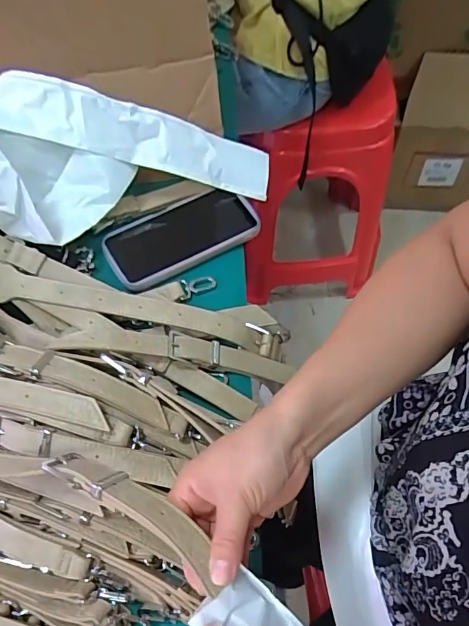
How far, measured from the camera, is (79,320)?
453 mm

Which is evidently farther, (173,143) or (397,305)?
(173,143)

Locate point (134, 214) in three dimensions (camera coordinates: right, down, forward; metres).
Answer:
(-0.117, -0.097, 0.573)

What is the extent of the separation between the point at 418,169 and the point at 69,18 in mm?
1135

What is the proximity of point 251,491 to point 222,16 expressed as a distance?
75.8cm

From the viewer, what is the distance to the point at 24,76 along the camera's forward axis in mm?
526

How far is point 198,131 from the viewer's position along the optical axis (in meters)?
0.564

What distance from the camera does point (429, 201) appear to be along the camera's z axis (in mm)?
1596

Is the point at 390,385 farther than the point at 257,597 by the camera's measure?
Yes

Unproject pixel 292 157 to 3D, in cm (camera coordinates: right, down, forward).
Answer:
(12.4, -29.6, 110.2)

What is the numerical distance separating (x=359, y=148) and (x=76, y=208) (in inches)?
28.91

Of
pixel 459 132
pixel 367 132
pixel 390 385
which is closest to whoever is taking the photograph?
pixel 390 385

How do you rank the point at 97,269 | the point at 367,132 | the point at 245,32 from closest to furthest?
the point at 97,269 < the point at 245,32 < the point at 367,132

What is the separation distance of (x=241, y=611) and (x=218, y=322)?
282 millimetres

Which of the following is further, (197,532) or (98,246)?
(98,246)

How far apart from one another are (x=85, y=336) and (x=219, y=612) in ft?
0.911

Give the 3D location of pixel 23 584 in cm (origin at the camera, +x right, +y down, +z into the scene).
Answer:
(-17.0, 21.7, 30.1)

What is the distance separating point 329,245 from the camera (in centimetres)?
156.2

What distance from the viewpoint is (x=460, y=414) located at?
0.242 metres

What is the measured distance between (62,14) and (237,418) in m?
0.554

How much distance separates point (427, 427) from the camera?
10.38 inches

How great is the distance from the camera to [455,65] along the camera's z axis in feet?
4.476

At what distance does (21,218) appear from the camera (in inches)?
19.84
